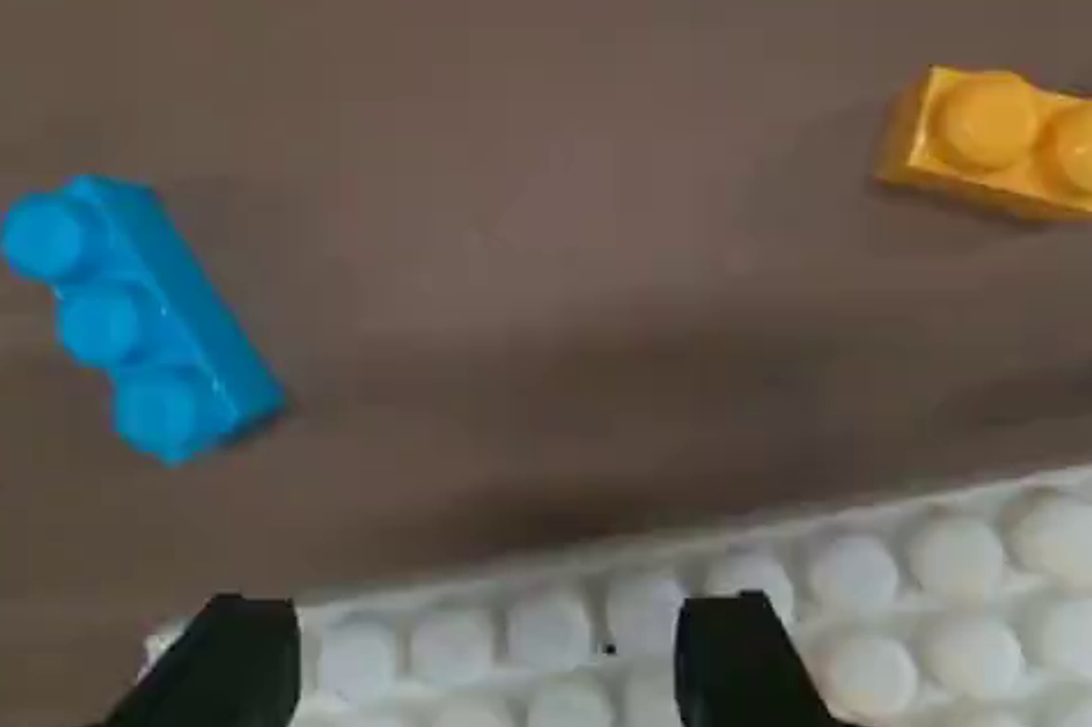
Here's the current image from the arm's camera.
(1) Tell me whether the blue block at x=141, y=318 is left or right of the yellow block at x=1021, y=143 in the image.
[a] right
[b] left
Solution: [b] left
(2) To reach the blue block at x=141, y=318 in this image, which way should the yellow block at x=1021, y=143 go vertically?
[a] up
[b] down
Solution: [b] down
